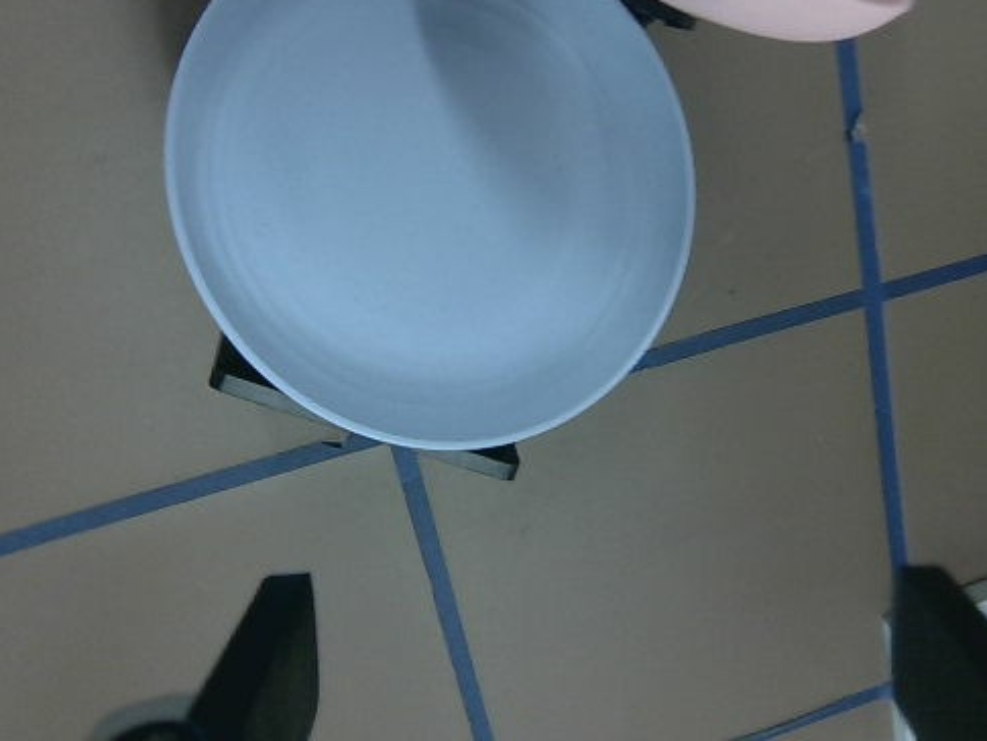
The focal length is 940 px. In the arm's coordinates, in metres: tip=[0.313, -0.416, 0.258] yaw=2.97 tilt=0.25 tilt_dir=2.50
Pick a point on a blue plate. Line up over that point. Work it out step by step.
Blue plate: at (430, 202)
Spot straight below the gripper: (429, 276)
Offset right in the image ≈ 0.003 m
Offset up in the image ≈ 0.029 m
Image right, in the arm's axes = (cos(yaw), sin(yaw)) = (cos(2.97), sin(2.97)) = (-0.985, 0.171)
Image up, in the arm's axes = (-sin(yaw), cos(yaw)) = (-0.171, -0.985)
Move = offset right * image right + offset up * image up = 0.003 * (-0.985, 0.171) + 0.029 * (-0.171, -0.985) = (-0.008, -0.028) m
New position = tip + move = (0.313, -0.416) + (-0.008, -0.028) = (0.305, -0.444) m
Length of the move = sqrt((-0.008)^2 + (-0.028)^2) = 0.029 m
Lined up to begin with (within 0.02 m)? 0.029 >= 0.02, so no
